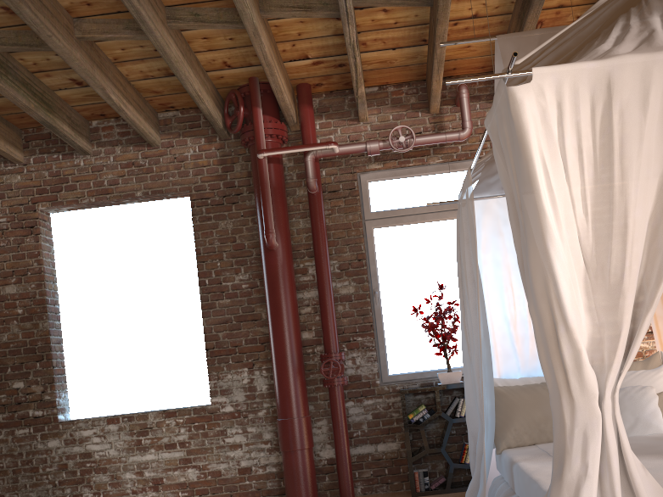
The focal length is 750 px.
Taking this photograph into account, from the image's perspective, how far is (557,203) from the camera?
265 centimetres

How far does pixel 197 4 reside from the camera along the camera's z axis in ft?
16.3

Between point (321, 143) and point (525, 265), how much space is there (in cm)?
324

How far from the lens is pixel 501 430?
14.4 ft

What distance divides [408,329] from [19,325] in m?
3.26

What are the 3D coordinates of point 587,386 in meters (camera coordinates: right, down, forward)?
(0.90, 0.48, 2.54)

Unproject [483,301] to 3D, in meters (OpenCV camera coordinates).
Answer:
(0.89, 0.31, 4.34)

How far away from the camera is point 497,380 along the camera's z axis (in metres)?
4.75

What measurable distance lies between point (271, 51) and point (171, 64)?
658mm

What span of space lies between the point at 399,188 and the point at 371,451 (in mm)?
2216

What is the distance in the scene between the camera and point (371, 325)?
6.17m

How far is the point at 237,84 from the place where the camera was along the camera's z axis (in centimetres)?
617

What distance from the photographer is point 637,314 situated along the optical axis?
8.76 ft

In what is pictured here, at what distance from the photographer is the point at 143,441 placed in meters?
6.21

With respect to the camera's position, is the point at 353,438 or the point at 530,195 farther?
the point at 353,438

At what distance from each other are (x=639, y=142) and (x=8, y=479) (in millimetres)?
5726

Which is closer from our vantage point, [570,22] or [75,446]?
[570,22]

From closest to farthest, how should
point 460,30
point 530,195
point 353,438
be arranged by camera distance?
point 530,195 < point 460,30 < point 353,438

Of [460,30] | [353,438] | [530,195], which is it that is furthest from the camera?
[353,438]

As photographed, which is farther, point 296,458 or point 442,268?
point 442,268

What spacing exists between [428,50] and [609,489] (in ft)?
13.2

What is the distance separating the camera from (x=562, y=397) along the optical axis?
261cm

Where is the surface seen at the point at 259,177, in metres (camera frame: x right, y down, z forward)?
(-0.56, -0.54, 5.95)
